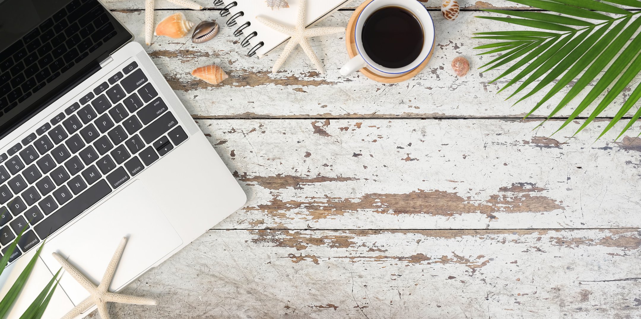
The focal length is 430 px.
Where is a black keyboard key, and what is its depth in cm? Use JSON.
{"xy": [72, 208], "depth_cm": 45.8}
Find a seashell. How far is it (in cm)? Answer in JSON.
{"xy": [174, 26], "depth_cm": 48.4}
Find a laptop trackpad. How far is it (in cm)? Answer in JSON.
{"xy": [107, 237], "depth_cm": 46.3}
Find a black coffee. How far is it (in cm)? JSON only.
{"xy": [392, 37], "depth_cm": 45.8}
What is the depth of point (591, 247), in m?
0.505
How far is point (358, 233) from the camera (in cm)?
50.6
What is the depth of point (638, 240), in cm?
50.4
